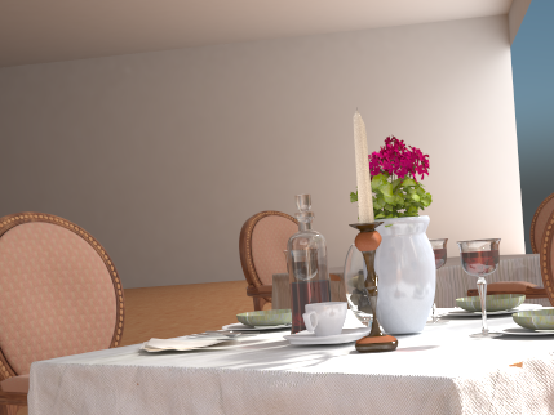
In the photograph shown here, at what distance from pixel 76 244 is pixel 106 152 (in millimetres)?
17456

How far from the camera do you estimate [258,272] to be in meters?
4.89

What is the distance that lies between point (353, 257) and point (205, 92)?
17.8 m

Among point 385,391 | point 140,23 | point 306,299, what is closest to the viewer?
point 385,391

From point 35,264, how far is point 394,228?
944 mm

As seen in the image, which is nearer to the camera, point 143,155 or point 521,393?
point 521,393

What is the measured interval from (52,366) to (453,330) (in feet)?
2.01

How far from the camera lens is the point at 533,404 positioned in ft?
4.49

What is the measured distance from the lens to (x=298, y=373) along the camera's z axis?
4.56 feet

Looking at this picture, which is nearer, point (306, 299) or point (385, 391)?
point (385, 391)

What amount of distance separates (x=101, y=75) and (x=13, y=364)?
17.8m

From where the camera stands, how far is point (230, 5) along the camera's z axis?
16.2 m

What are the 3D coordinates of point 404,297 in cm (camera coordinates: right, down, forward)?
(19, 13, 169)

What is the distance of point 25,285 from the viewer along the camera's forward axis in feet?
7.61

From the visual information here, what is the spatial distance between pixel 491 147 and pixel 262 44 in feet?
13.6

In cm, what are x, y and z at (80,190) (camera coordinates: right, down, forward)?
(-339, -30, 1976)

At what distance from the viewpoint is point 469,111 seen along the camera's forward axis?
1886 centimetres

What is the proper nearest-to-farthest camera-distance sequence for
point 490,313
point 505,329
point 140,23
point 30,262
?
point 505,329
point 490,313
point 30,262
point 140,23

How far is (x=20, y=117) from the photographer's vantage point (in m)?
19.9

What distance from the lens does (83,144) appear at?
1975 cm

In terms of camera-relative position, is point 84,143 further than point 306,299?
Yes

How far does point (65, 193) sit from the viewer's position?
1980 cm

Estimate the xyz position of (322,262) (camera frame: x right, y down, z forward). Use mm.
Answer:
(69, 85, 1761)
